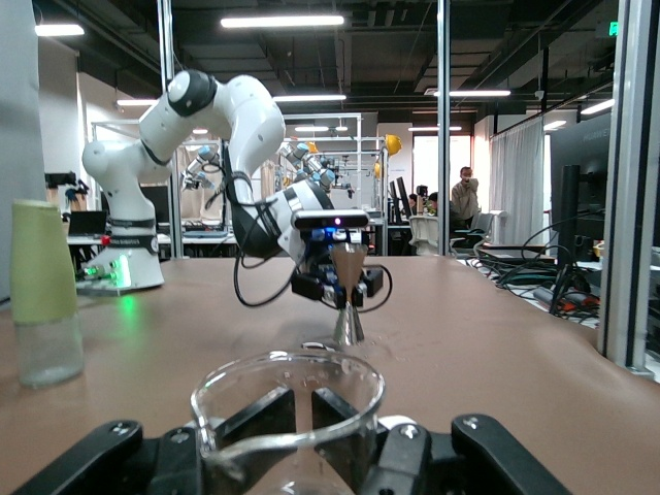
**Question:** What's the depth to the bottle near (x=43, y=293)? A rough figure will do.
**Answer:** 49 centimetres

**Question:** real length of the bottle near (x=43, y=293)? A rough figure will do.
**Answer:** 24 centimetres

